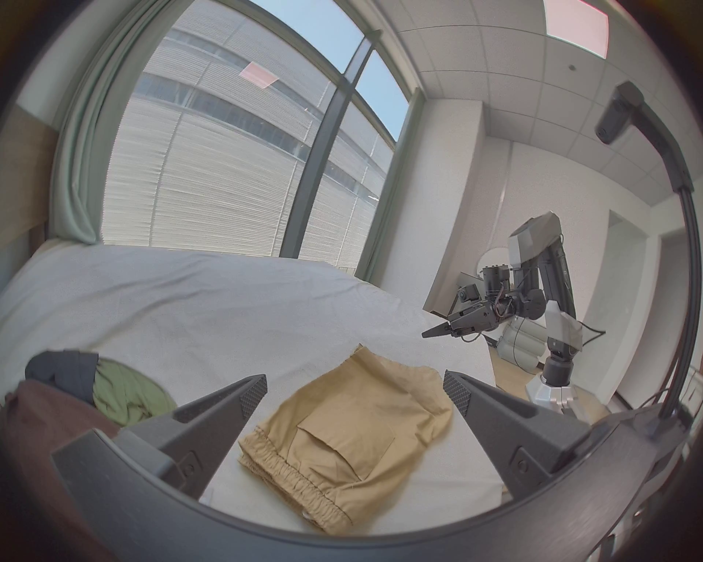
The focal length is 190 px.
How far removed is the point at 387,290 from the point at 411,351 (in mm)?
1657

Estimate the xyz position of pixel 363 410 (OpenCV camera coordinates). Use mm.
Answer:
(22, 228, 296)

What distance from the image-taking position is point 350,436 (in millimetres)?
220

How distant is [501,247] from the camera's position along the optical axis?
2149mm

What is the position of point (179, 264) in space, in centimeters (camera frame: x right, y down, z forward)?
(-71.4, -7.0, 61.9)

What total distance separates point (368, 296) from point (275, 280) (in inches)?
21.00

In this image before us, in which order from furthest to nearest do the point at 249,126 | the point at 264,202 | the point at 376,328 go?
the point at 264,202 > the point at 249,126 > the point at 376,328

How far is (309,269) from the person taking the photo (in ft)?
4.251

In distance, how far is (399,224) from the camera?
214.5 centimetres

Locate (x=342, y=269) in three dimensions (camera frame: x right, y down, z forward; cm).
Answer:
(-9.8, -13.7, 221.7)

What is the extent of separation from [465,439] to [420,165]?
2.487 m

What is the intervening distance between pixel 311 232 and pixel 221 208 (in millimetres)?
795

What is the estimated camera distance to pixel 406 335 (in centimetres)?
72.3

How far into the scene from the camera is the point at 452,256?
2.351m

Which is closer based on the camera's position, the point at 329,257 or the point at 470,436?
the point at 470,436

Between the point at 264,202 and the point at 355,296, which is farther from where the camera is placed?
the point at 264,202

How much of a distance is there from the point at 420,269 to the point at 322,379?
1954 millimetres

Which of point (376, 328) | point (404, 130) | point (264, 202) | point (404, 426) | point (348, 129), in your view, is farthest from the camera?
point (404, 130)

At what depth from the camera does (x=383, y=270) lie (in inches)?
89.04

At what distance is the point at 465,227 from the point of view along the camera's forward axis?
2.359 metres

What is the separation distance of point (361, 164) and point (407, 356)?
1951 mm

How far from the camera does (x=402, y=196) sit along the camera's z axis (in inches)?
82.93

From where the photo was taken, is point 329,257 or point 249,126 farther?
point 329,257
